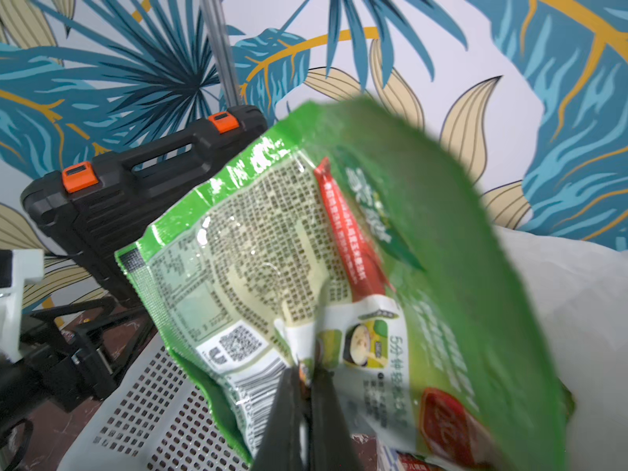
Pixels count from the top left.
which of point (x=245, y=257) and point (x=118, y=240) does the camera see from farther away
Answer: Point (x=118, y=240)
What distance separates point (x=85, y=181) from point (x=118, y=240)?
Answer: 0.096 m
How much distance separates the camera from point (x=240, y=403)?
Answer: 0.096 m
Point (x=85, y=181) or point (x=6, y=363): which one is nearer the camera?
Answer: Point (x=6, y=363)
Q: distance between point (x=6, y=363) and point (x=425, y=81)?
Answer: 0.606 m
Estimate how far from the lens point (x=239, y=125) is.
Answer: 0.453 m
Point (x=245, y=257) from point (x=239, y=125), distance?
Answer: 0.423 m
